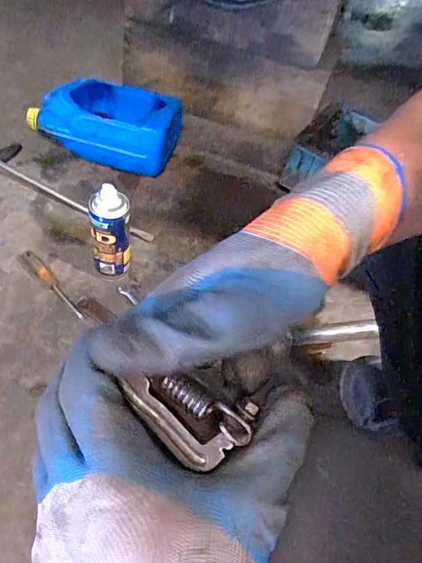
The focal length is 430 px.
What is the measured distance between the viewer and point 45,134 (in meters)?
0.936

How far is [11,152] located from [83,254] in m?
0.322

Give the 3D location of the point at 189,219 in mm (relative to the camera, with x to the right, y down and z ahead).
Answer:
(-50, -130, 937)

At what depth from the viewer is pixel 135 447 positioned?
172 millimetres

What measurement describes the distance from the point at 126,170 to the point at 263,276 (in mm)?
841

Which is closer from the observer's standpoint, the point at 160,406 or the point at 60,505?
the point at 60,505

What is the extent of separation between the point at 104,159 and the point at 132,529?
2.918 feet

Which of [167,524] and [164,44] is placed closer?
[167,524]

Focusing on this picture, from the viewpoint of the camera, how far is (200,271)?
20.1cm

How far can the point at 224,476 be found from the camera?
0.183 meters

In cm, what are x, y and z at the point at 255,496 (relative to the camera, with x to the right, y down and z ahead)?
(1.8, 9.1, 17.6)

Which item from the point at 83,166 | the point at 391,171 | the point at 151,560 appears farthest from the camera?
the point at 83,166

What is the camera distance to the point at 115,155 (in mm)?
931

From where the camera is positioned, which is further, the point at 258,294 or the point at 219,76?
the point at 219,76

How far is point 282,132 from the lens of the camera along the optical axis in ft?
3.674

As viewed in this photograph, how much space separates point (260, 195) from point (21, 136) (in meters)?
0.585

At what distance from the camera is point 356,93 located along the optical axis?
136.9cm

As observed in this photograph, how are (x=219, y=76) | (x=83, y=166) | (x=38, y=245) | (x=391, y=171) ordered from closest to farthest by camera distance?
1. (x=391, y=171)
2. (x=38, y=245)
3. (x=83, y=166)
4. (x=219, y=76)

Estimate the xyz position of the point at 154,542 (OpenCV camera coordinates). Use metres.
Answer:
(-0.022, 0.101, 0.156)

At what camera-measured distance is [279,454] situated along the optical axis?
0.190 m

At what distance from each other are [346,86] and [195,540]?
1.363 m

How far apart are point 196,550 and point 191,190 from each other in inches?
34.61

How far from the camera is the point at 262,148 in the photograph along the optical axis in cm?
113.1
